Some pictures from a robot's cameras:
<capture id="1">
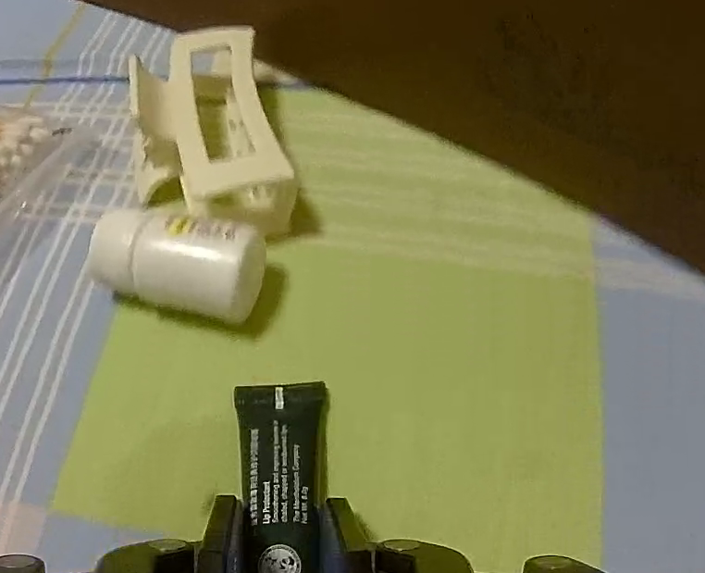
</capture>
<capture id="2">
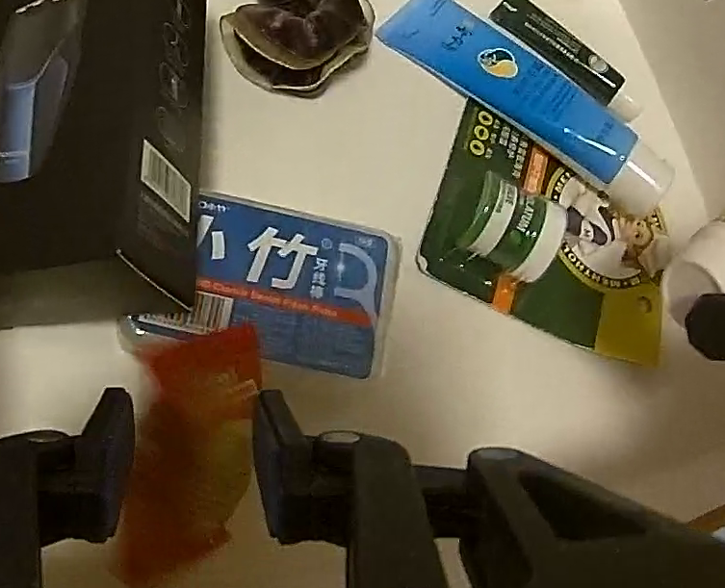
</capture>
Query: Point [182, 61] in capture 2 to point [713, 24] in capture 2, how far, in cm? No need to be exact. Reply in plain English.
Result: Around 25 cm.
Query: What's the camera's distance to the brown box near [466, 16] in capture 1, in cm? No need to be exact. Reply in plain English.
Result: 20 cm from the camera.
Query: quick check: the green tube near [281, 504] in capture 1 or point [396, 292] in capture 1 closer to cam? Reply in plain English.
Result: The green tube near [281, 504] in capture 1 is closest.
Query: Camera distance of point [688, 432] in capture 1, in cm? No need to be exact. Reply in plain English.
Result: Approximately 19 cm.
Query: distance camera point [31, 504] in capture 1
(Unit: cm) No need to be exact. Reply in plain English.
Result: Looks like 17 cm.
